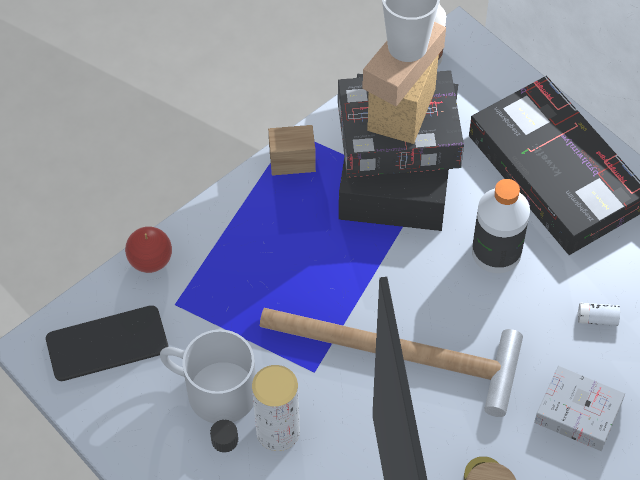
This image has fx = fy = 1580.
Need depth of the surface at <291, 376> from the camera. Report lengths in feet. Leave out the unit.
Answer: 6.0
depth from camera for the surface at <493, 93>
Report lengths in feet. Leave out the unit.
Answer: 7.2
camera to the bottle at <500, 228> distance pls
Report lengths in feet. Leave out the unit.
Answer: 6.4
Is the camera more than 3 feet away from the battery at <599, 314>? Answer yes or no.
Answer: yes
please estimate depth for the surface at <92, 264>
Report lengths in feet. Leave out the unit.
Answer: 9.9
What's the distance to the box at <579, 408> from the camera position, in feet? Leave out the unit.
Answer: 6.3
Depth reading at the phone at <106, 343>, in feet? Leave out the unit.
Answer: 6.5
